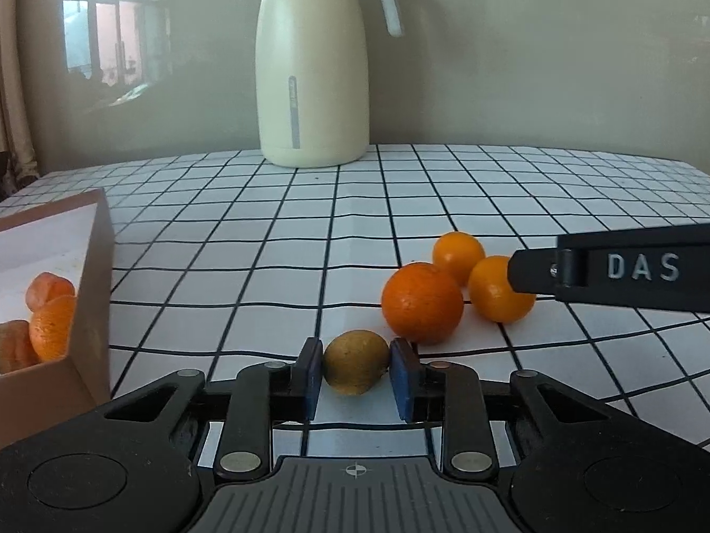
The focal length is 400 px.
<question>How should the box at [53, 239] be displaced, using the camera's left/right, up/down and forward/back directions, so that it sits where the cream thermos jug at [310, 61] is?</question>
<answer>Right: 8 inches, then up: 7 inches, then forward: 5 inches.</answer>
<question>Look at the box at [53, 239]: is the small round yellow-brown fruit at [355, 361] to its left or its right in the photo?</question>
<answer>Right.</answer>
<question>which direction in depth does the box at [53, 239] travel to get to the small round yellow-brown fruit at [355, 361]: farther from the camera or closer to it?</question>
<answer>Closer.</answer>
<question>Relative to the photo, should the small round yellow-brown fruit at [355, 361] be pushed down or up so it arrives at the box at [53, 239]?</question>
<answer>Up.</answer>
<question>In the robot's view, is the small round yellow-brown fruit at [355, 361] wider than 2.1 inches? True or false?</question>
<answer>False.</answer>
